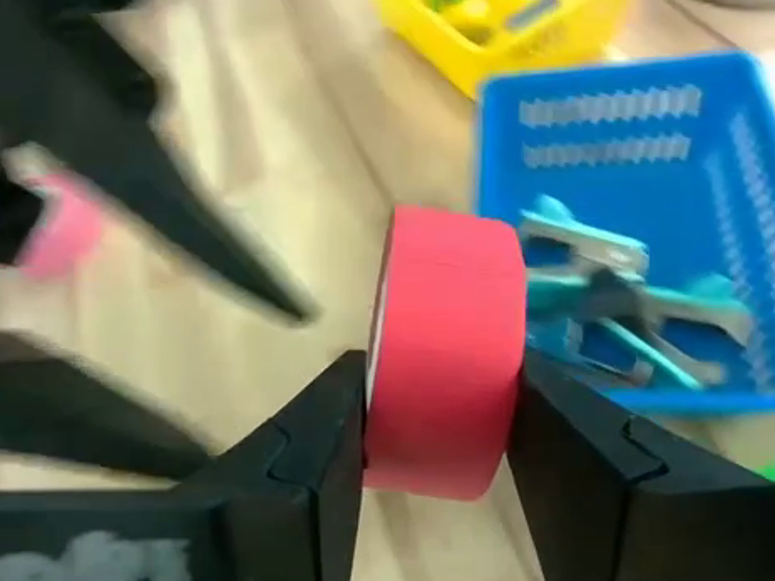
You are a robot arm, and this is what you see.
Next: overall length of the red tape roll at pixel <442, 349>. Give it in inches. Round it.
2
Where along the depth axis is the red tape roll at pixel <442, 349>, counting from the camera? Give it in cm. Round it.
9
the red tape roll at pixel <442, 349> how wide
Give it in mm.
25
